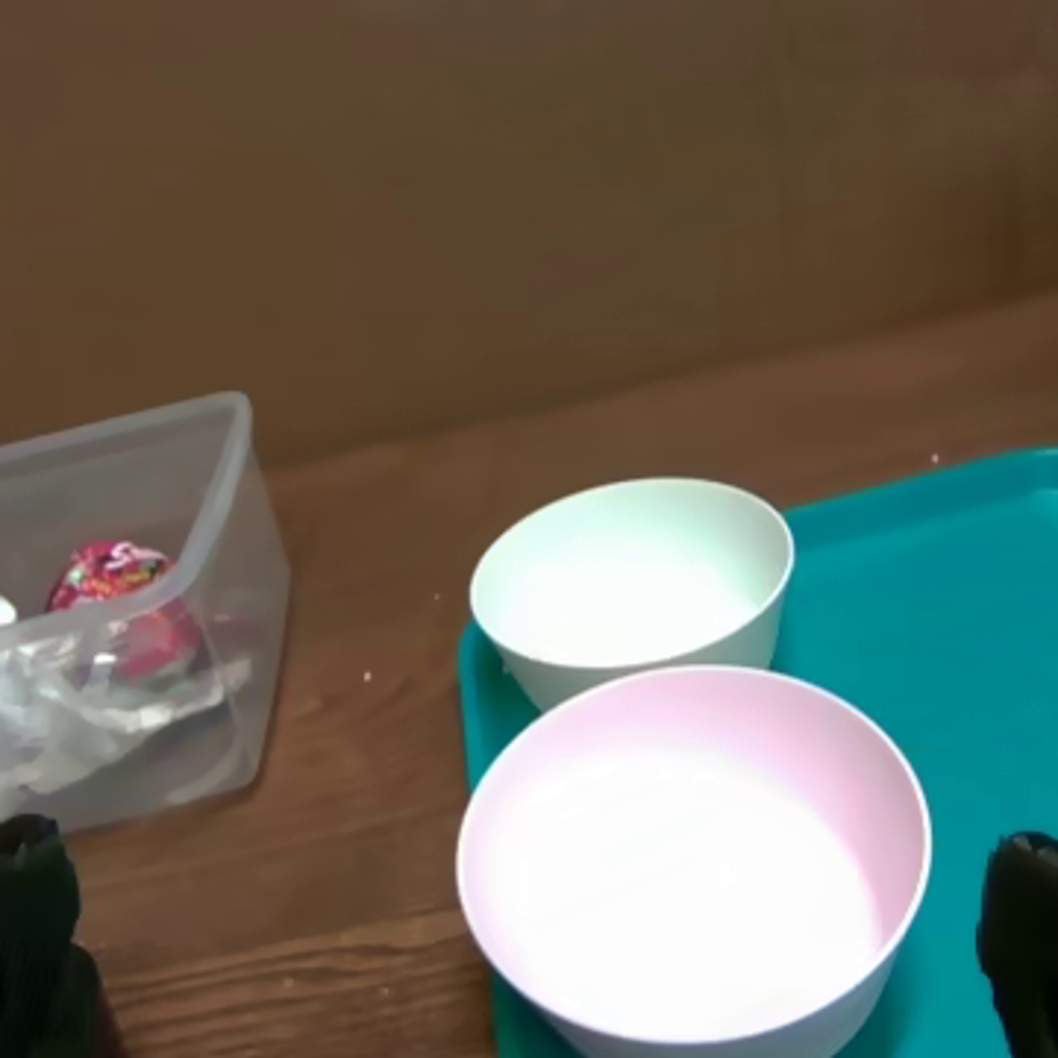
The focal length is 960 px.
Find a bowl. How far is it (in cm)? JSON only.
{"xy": [695, 839], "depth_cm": 28.1}
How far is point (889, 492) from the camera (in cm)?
41.8
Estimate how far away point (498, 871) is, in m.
0.259
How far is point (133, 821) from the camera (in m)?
0.362
